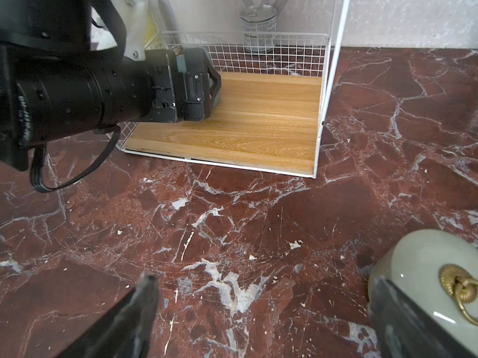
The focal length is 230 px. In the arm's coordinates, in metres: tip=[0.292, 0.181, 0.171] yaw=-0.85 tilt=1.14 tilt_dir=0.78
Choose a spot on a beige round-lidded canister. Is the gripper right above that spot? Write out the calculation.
Beige round-lidded canister: at (446, 275)
Going straight down, the gripper lands at: (284, 324)
Gap right in the picture ≈ 0.114 m
Gap up in the picture ≈ 0.019 m
Picture right, in the arm's axes = (cos(yaw), sin(yaw)) = (cos(-0.85), sin(-0.85)) = (0.660, -0.751)
Picture up, in the arm's axes = (-sin(yaw), cos(yaw)) = (0.751, 0.660)
Move = gap right · picture right + gap up · picture up = 0.114 · (0.660, -0.751) + 0.019 · (0.751, 0.660) = (0.090, -0.073) m
New position = tip + move = (0.292, 0.181) + (0.090, -0.073) = (0.382, 0.108) m
Length of the move = √(0.090² + (-0.073)²) = 0.116 m
Lined up (within 0.02 m)? 0.116 ≥ 0.02, so no
